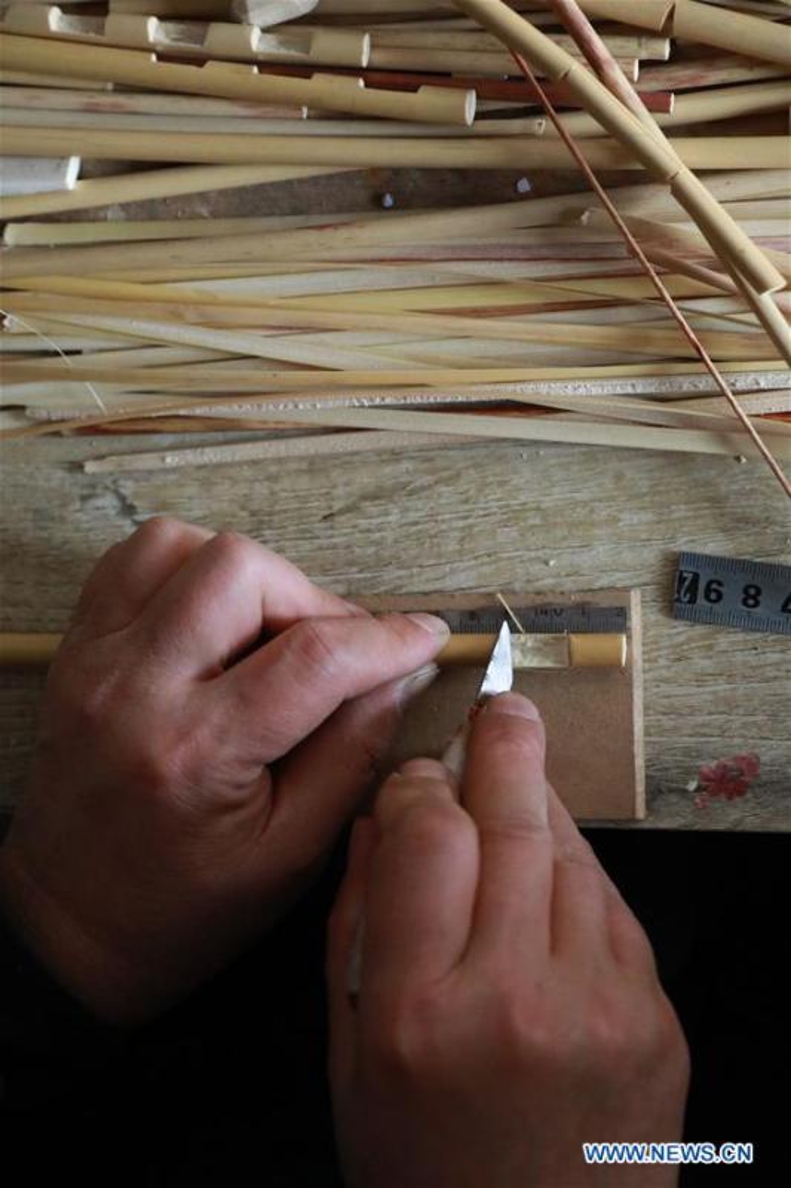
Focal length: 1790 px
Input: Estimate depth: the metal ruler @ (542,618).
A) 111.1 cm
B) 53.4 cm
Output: B
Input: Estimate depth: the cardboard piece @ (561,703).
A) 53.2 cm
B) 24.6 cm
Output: A
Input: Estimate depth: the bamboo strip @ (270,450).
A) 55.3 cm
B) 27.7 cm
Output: A
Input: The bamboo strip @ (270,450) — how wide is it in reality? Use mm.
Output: 6 mm
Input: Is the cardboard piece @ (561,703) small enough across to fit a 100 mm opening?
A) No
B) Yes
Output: B
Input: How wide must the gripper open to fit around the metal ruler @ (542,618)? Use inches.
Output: 0.3 in
